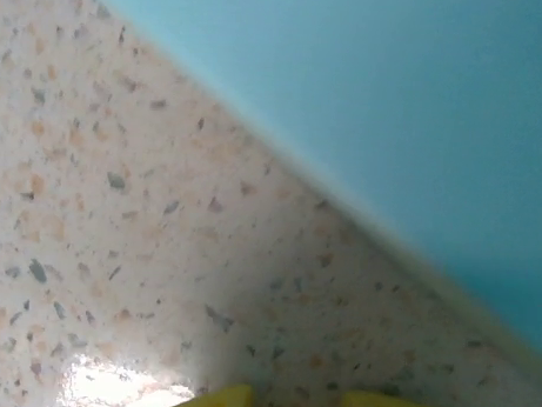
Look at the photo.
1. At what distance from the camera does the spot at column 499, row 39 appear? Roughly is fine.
8 centimeters
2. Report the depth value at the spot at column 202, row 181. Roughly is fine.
9 centimeters
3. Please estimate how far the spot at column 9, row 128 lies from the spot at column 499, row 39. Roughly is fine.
10 centimeters
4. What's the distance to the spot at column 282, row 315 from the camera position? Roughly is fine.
9 centimeters
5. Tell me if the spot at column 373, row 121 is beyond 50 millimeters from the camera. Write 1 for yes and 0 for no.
1
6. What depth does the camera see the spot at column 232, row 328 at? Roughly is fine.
9 centimeters
